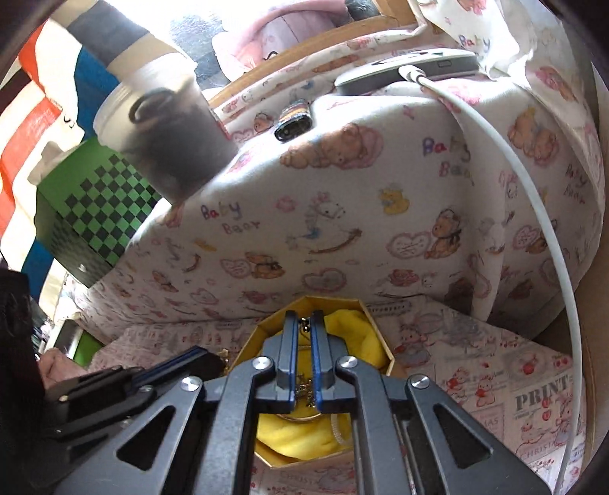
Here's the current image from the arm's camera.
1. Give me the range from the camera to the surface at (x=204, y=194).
Depth: 0.135 m.
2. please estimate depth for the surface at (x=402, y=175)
Roughly 0.101 m from the viewpoint.
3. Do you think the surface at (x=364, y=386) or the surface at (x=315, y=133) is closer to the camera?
The surface at (x=364, y=386), by the look of it.
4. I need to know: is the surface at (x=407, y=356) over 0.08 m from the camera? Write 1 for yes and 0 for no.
1
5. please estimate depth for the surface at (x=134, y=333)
It's about 0.363 m away.
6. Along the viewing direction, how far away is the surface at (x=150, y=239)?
0.171 m, roughly.
